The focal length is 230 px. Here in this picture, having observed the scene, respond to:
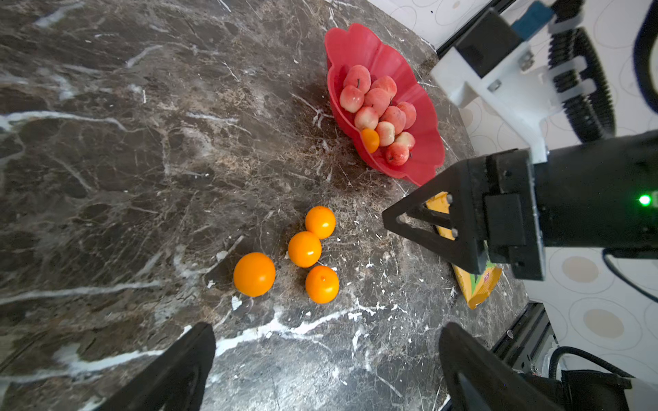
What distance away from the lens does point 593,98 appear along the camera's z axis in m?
0.140

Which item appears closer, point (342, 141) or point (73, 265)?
point (73, 265)

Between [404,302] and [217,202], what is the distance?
0.259 meters

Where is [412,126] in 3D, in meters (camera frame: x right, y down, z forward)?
(0.159, -0.134, 0.421)

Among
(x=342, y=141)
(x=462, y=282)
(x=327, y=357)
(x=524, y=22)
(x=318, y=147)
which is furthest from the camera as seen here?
(x=462, y=282)

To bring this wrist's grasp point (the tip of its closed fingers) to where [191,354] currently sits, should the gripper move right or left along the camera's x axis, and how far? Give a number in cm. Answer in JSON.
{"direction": "left", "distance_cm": 4.7}

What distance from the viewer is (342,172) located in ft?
1.032

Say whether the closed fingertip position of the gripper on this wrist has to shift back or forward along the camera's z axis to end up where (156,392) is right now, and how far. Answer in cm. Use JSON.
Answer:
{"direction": "back", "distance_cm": 3.1}

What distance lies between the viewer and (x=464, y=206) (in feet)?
0.462

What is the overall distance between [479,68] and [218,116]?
22.5cm

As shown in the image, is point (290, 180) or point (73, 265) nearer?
point (73, 265)

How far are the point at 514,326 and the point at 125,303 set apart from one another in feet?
2.115

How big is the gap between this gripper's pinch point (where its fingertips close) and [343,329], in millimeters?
170

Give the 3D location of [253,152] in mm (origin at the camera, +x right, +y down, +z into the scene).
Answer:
(-77, -52, 245)

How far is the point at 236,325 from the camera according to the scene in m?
0.191

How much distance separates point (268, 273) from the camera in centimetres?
18.9

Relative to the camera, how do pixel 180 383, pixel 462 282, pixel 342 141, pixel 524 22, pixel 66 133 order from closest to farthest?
pixel 180 383 < pixel 524 22 < pixel 66 133 < pixel 342 141 < pixel 462 282

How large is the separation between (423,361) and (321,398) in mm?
158

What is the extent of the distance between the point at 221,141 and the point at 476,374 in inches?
9.57

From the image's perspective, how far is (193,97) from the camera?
22.6 centimetres

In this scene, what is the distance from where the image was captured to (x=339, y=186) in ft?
0.993

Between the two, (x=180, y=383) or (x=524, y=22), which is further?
(x=524, y=22)

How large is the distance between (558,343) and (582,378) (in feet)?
1.184

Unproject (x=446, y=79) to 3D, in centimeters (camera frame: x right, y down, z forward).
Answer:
(8.3, -8.1, 15.8)

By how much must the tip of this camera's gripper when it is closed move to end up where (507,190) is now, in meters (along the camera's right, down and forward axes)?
(0.097, -0.058, 0.028)

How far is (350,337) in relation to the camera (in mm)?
248

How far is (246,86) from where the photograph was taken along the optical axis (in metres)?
0.265
